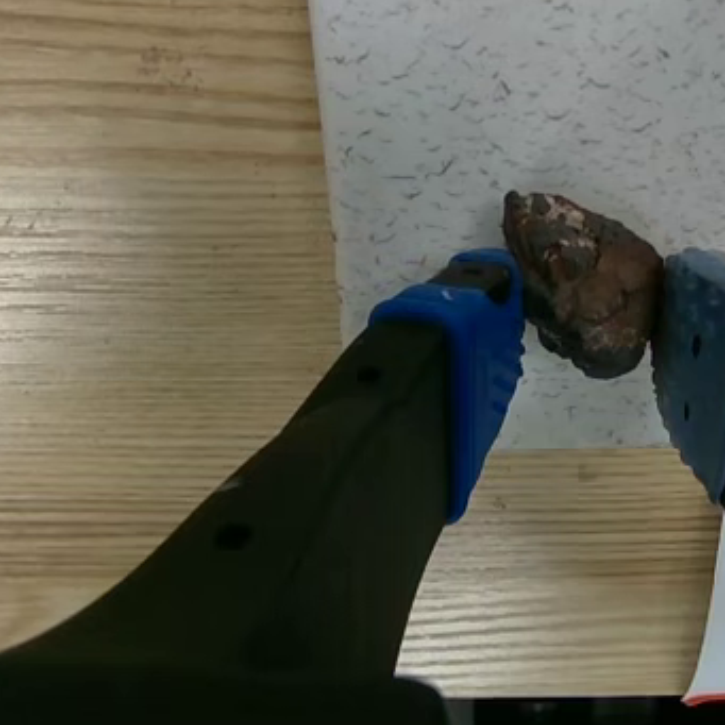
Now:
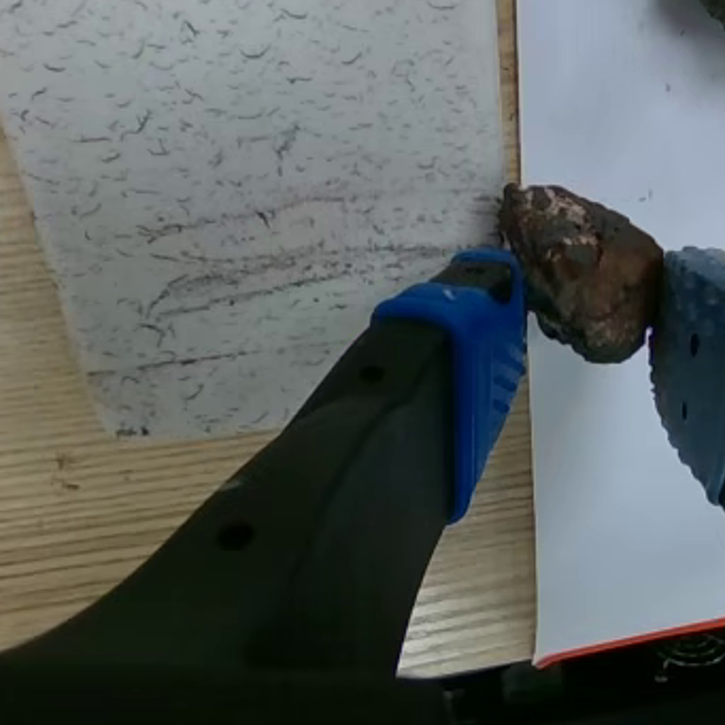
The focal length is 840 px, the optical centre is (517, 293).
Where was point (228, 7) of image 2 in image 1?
[542, 72]
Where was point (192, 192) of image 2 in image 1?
[475, 231]
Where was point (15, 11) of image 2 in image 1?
[361, 62]
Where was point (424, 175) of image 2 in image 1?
[686, 237]
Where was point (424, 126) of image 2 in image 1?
[695, 193]
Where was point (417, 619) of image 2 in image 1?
[582, 640]
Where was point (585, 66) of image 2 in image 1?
out of view
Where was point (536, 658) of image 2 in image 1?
[688, 695]
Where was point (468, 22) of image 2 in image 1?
out of view
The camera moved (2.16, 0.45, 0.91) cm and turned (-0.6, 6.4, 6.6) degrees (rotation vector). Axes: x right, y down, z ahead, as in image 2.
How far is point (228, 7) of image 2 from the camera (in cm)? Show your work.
Same point in image 1: (542, 72)
Lens distortion: small
With the camera's turn undone = (542, 72) rotated by (0.6, -6.4, -6.6) degrees = (422, 66)
Parallax in x = 422 - 228 = 194 px
Pixels from centre = 422 - 517 = -95 px
Depth = (focal length × move right - pixels from centre × move ahead) / parallax = (840 × 2.16 - (-95) × 0.91) / 194 = (1814.4 - (-86.45)) / 194 = 1900.85 / 194 = 9.8 cm
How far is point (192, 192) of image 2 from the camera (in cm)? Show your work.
Same point in image 1: (475, 231)
Lens distortion: small
With the camera's turn undone = (475, 231) rotated by (0.6, -6.4, -6.6) degrees = (373, 232)
Parallax in x = 373 - 192 = 181 px
Pixels from centre = 373 - 517 = -144 px
Depth = (focal length × move right - pixels from centre × move ahead) / parallax = (840 × 2.16 - (-144) × 0.91) / 181 = (1814.4 - (-131.04)) / 181 = 1945.44 / 181 = 10.7 cm
